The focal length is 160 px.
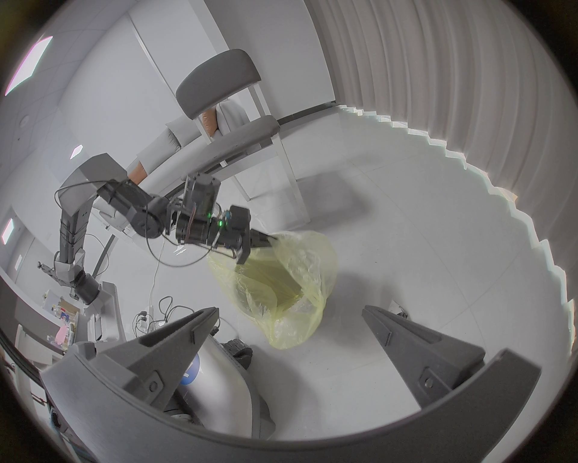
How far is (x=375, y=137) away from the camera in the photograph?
101.5 cm

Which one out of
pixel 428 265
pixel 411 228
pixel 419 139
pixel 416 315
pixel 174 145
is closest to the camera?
pixel 416 315

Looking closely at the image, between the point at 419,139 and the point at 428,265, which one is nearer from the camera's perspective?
the point at 428,265

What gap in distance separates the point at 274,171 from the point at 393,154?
0.85m

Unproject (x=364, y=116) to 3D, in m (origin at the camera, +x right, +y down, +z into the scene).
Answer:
(0.859, -1.286, 1.386)

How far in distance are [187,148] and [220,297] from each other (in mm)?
1723

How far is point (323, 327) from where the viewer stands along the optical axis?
0.45 metres

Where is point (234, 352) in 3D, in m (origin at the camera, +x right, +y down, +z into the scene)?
(-0.158, 0.356, 0.377)

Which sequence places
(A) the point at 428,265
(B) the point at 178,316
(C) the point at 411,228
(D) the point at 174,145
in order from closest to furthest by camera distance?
(A) the point at 428,265 → (C) the point at 411,228 → (B) the point at 178,316 → (D) the point at 174,145

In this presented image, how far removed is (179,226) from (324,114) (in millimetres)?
2313

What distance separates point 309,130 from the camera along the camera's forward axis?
1.51 metres

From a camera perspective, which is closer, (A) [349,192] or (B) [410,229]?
(B) [410,229]

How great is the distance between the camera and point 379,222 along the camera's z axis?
59.1 centimetres

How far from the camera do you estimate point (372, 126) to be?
115.9 centimetres

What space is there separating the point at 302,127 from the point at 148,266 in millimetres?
2154

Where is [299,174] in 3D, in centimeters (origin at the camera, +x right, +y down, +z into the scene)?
(8.2, -38.3, 101.0)

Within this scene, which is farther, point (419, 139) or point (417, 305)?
point (419, 139)

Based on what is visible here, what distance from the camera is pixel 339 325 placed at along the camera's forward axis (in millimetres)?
432

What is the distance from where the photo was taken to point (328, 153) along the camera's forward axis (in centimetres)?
105.9

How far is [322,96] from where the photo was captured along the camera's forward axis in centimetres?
176.0

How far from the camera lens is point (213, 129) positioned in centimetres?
125.9

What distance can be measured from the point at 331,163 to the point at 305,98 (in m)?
1.62

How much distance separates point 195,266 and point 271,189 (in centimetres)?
67.6
